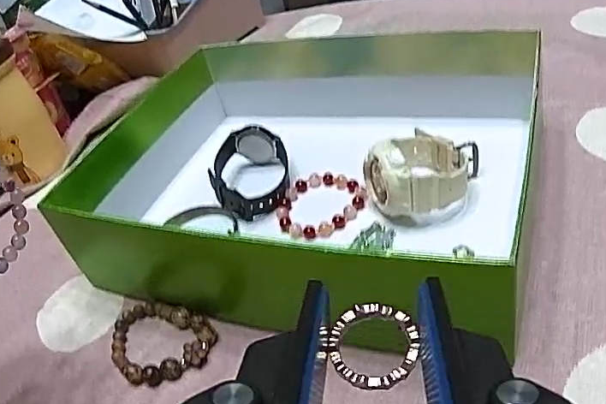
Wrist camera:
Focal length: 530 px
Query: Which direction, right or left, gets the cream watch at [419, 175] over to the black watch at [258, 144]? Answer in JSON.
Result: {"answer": "left"}
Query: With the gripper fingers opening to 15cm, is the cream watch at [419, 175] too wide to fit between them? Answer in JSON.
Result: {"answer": false}
